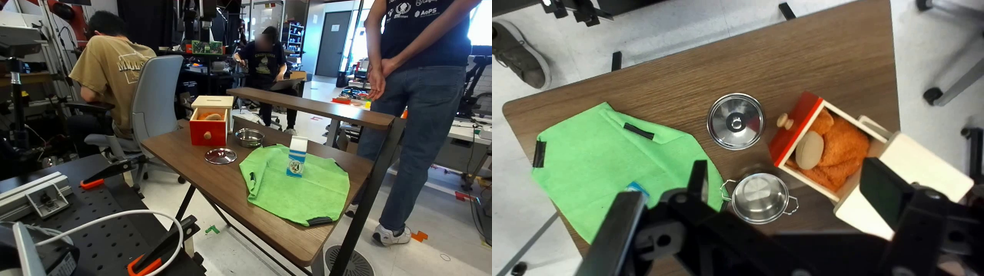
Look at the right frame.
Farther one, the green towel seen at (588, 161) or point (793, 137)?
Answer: the green towel seen at (588, 161)
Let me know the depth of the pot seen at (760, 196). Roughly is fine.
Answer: approx. 52 cm
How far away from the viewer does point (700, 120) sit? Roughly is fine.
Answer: approx. 47 cm
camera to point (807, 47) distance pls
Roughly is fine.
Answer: approx. 44 cm
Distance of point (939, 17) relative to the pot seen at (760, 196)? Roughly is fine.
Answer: approx. 122 cm
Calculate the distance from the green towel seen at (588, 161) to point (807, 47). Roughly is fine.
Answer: approx. 40 cm
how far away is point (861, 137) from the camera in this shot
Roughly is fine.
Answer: approx. 42 cm
